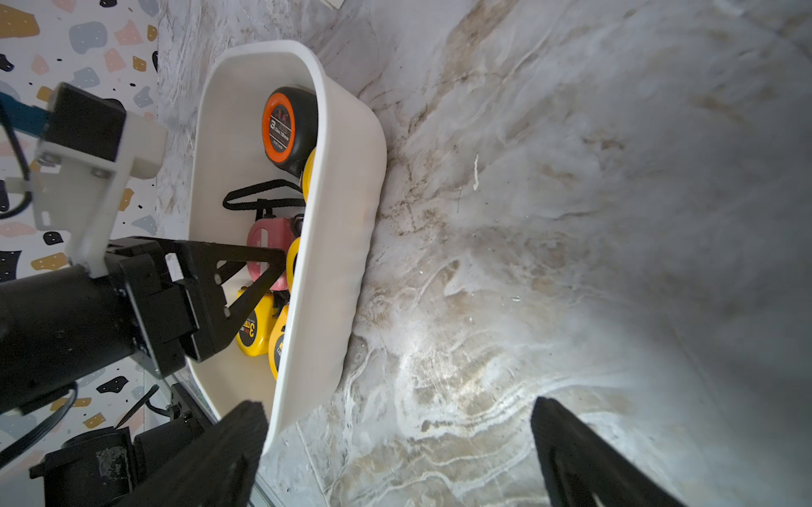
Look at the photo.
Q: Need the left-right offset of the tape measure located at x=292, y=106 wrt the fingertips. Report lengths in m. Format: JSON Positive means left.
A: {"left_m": 0.074}
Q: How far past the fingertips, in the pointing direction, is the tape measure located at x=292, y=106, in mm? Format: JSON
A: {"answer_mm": 148}
